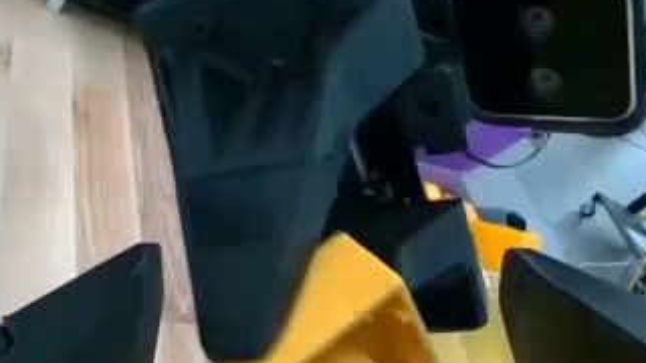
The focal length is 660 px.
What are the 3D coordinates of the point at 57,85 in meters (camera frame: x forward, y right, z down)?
(0.450, -0.188, -0.068)

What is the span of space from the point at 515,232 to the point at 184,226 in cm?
47.5

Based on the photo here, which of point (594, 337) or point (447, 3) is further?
point (447, 3)

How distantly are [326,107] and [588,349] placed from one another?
0.061 m

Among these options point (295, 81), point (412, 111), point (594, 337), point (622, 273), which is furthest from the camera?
point (622, 273)

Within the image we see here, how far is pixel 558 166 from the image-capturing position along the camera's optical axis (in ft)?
12.173

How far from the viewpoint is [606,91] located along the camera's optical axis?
16.9 cm

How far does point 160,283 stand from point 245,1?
0.061 meters

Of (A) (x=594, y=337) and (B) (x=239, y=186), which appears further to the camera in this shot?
(B) (x=239, y=186)

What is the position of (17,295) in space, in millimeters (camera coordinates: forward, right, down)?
(330, -159, 59)

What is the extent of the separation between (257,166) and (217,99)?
0.88 inches

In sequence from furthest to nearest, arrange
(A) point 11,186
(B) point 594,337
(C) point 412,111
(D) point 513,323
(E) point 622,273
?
(E) point 622,273 > (A) point 11,186 > (C) point 412,111 > (D) point 513,323 > (B) point 594,337

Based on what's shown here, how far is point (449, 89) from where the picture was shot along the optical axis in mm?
171

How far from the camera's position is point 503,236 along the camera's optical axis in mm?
548

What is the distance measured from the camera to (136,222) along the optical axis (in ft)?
1.360

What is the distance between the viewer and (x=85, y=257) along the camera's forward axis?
0.372m

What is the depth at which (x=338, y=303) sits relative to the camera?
105 millimetres

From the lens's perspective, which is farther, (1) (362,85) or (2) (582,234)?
(2) (582,234)

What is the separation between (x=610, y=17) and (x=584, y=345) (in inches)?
3.86

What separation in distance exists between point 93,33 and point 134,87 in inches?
2.36

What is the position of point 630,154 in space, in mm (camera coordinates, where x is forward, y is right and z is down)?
(4749, 2138, -195)

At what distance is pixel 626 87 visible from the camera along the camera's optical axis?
167mm

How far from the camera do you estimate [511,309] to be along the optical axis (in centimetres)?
10.7
